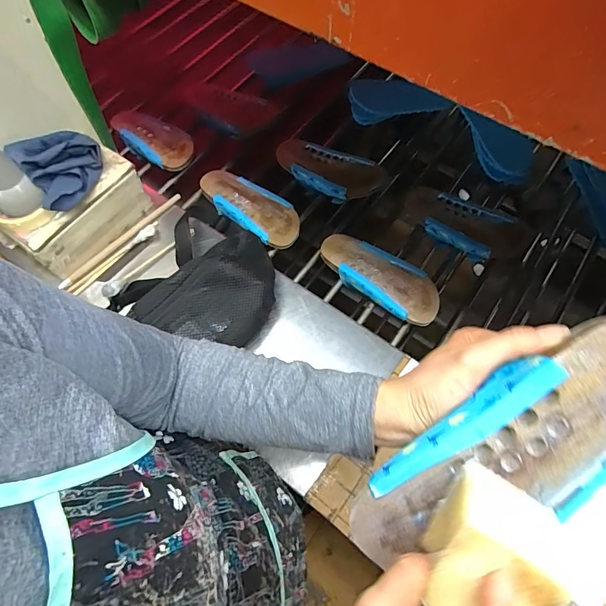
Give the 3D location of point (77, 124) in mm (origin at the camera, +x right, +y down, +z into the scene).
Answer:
(-348, -277, 614)

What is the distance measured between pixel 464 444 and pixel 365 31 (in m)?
0.28

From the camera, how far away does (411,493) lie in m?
0.24

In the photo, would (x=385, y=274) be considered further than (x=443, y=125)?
No

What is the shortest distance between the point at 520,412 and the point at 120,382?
0.24 m

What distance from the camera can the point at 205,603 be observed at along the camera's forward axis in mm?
201

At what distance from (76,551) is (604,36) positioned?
1.109 feet

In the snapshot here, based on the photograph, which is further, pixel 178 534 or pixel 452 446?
pixel 452 446

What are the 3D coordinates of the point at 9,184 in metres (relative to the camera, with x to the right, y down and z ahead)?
(-0.387, -0.157, 0.523)

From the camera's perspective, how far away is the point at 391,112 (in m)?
0.80

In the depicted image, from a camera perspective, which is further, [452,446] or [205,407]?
[205,407]

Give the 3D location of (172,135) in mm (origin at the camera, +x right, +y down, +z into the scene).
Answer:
(-250, -322, 762)

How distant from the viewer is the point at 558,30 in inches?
8.05

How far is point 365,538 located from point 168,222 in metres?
0.59

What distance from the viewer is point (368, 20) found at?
0.864ft

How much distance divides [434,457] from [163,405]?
0.21 m

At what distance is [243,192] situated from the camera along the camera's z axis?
71.2 cm

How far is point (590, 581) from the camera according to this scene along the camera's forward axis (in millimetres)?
366

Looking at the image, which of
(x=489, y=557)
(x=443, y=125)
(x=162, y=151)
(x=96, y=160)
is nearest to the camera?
(x=489, y=557)

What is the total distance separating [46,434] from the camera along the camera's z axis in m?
0.18

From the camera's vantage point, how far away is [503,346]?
23.5cm

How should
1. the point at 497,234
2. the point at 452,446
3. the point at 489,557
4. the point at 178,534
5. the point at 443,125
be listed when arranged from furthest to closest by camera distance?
the point at 443,125
the point at 497,234
the point at 452,446
the point at 178,534
the point at 489,557

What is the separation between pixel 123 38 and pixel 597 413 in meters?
1.06
